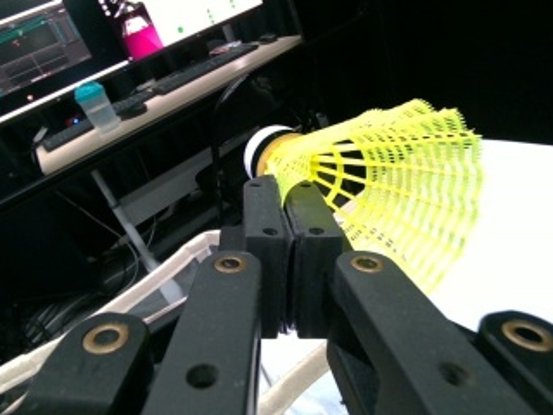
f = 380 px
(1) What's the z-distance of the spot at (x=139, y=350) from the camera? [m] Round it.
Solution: About 0.06 m.
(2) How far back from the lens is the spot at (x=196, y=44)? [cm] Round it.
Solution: It's roughly 165 cm from the lens.
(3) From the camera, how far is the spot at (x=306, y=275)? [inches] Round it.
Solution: Close to 3 in.
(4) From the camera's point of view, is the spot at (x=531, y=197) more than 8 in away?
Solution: Yep
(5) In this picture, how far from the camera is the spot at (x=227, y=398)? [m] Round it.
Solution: Around 0.05 m.
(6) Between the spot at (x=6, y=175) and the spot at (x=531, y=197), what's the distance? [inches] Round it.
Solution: My estimate is 61 in.
